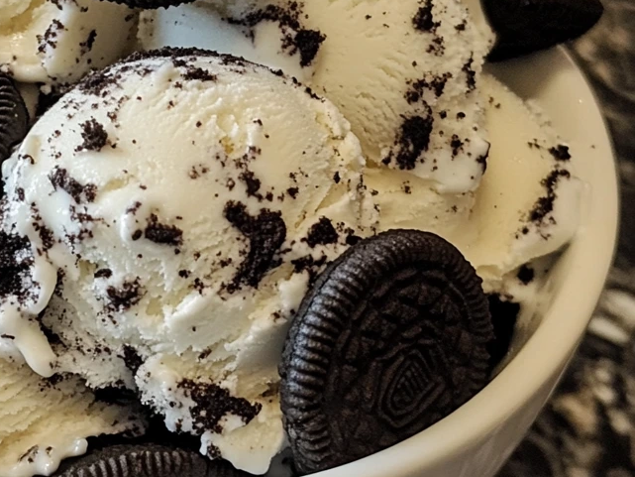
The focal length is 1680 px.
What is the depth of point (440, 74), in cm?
28.0
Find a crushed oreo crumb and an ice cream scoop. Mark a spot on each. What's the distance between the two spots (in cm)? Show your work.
Crushed oreo crumb: pixel (286, 29), depth ~ 27.7 cm
Ice cream scoop: pixel (172, 239), depth ~ 25.5 cm
Difference in the image plane ~ 3.9 cm
Depth difference = 27.7 - 25.5 = 2.2 cm
Total distance = sqrt(difference in the image plane**2 + depth difference**2) = sqrt(3.9**2 + 2.2**2) = 4.5 cm
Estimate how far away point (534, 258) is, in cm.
28.3
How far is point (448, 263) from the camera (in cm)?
25.2
